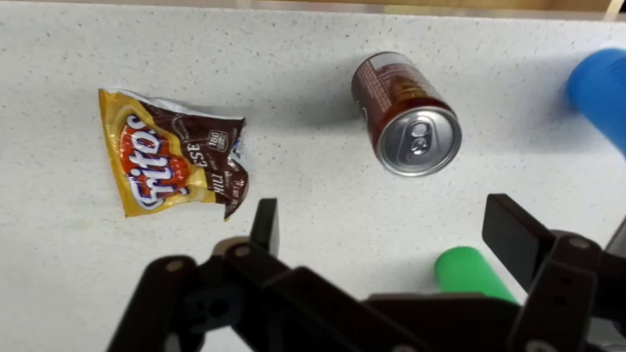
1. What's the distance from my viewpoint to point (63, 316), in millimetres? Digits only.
479
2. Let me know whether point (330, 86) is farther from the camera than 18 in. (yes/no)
No
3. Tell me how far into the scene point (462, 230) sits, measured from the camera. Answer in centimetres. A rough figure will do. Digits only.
44
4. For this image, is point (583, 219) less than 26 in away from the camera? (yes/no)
Yes
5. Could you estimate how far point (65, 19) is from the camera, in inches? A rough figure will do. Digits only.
11
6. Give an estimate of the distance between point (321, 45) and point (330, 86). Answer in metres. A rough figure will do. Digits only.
0.04
